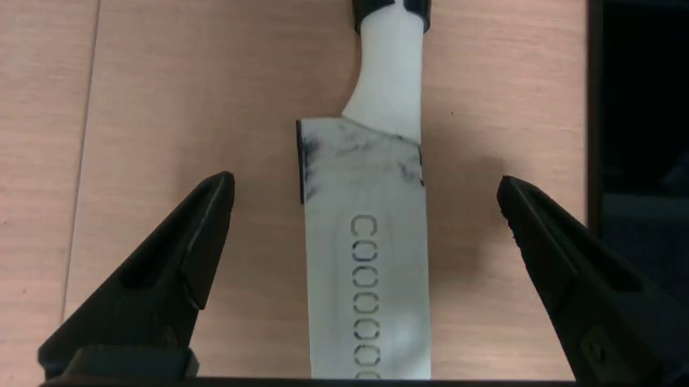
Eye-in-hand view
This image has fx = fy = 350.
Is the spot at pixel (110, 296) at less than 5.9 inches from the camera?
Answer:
yes
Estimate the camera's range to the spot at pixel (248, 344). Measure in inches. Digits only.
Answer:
5.7
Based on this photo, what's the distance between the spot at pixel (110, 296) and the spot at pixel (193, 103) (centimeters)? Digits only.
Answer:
10.6
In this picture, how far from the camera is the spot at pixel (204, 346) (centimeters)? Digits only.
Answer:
14.4
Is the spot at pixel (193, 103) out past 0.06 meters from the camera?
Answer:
yes
